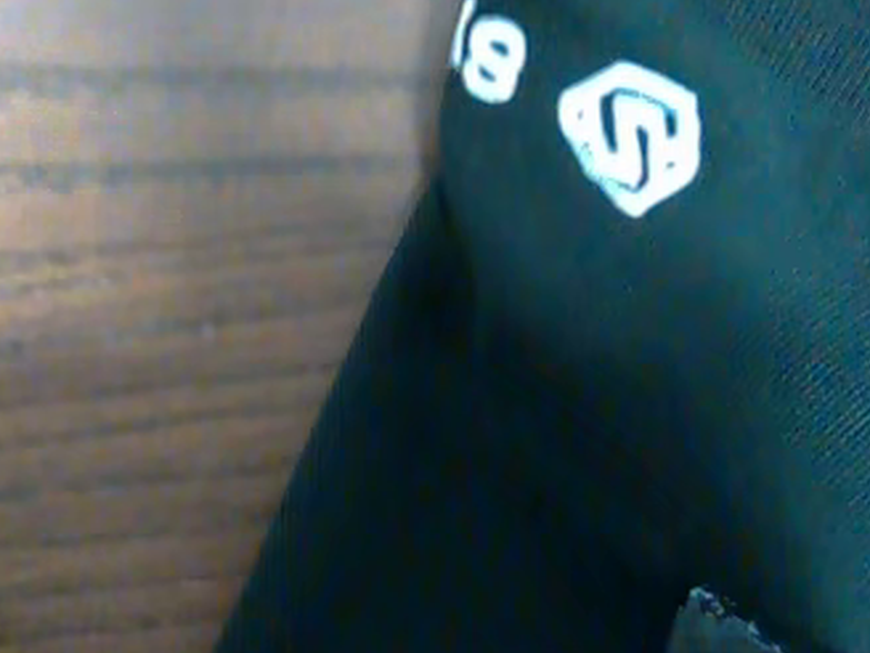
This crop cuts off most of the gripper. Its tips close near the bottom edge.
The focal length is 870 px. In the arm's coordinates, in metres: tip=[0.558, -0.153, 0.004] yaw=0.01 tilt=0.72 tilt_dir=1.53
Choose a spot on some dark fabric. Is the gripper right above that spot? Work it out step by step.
Dark fabric: pixel (775, 394)
Going straight down, the gripper lands at: (298, 633)
Offset right in the picture ~ 0.059 m
Offset up in the picture ~ 0.029 m
Picture right, in the arm's axes = (cos(yaw), sin(yaw)) = (cos(0.01), sin(0.01)) = (1.000, 0.010)
Picture up, in the arm's axes = (-sin(yaw), cos(yaw)) = (-0.010, 1.000)
Move = offset right * picture right + offset up * picture up = 0.059 * (1.000, 0.010) + 0.029 * (-0.010, 1.000) = (0.059, 0.030) m
New position = tip + move = (0.558, -0.153) + (0.059, 0.030) = (0.617, -0.123) m
Length of the move = sqrt(0.059**2 + 0.030**2) = 0.066 m
Lined up (within 0.02 m)? 0.066 >= 0.02, so no
